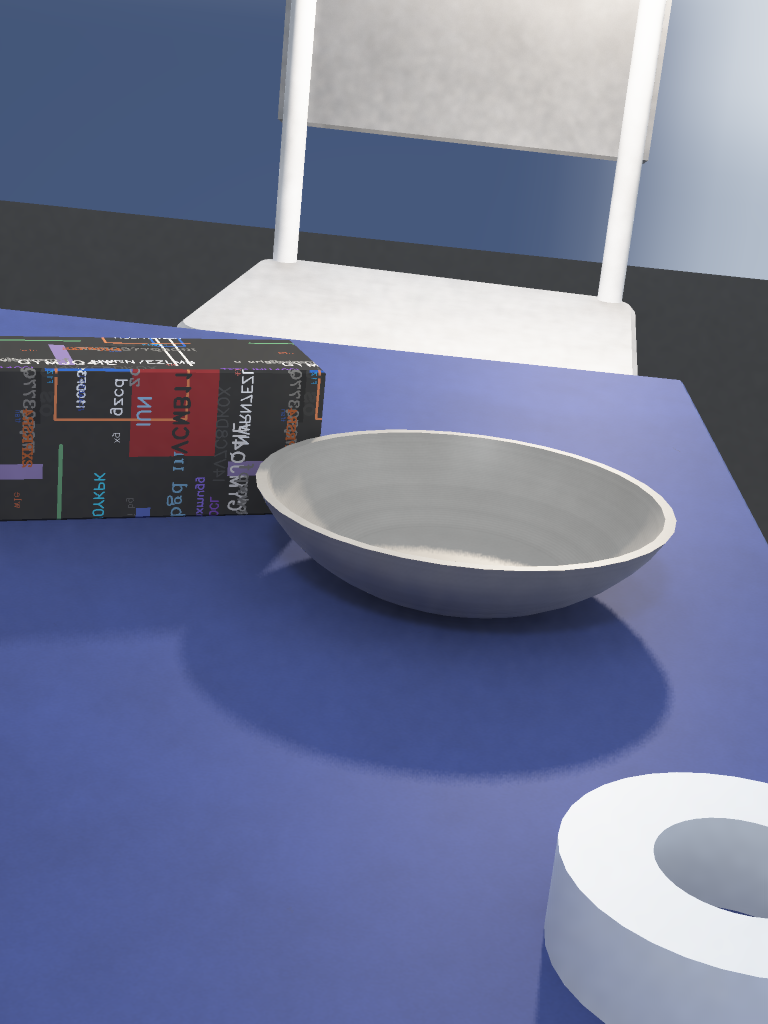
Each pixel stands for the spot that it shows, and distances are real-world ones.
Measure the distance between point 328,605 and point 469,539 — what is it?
6.3cm

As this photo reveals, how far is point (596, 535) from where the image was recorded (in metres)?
0.451

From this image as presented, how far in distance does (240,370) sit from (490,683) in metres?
0.133

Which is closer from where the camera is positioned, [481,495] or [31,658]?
[31,658]

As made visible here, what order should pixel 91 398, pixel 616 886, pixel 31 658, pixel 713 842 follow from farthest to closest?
pixel 91 398
pixel 31 658
pixel 713 842
pixel 616 886

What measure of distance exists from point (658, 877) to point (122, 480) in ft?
0.775

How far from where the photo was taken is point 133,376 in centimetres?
44.5

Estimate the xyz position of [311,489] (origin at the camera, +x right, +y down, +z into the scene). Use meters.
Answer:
(-0.021, -0.007, 0.452)

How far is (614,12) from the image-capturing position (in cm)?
168.8

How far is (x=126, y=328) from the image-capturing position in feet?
2.239

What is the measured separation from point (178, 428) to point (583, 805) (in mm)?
209

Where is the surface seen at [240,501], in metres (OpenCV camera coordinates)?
(-0.043, -0.003, 0.469)

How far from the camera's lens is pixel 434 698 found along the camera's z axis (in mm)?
366

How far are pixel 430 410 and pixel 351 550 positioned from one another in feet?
0.739

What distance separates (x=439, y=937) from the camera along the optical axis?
27.6 centimetres

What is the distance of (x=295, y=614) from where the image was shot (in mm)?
405

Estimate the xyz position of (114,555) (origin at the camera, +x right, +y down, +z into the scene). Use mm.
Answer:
(-75, 12, 432)

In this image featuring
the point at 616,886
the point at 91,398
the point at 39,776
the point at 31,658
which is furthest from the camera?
the point at 91,398

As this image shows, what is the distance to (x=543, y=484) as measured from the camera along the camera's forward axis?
47.3 centimetres

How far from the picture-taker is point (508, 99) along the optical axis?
5.683 feet

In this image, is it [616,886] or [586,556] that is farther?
[586,556]

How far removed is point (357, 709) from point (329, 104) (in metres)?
1.494

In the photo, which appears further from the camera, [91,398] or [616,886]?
[91,398]
